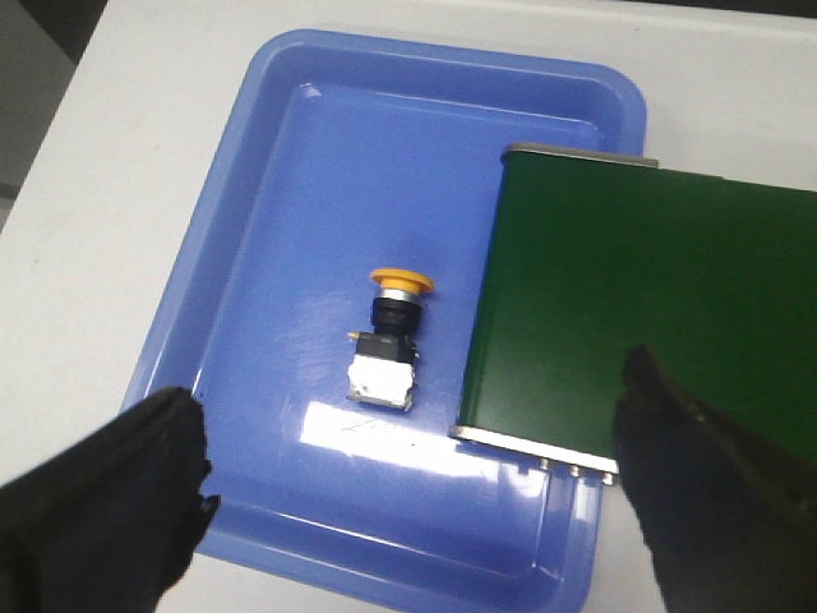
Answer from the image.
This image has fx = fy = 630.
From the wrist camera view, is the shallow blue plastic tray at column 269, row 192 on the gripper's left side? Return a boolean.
True

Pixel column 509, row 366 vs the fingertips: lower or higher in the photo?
In the photo, pixel column 509, row 366 appears higher than the fingertips.

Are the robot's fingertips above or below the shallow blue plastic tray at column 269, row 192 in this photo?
The robot's fingertips appear below the shallow blue plastic tray at column 269, row 192 in the photo.

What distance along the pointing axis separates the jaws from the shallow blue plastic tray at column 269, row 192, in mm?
316 mm more.

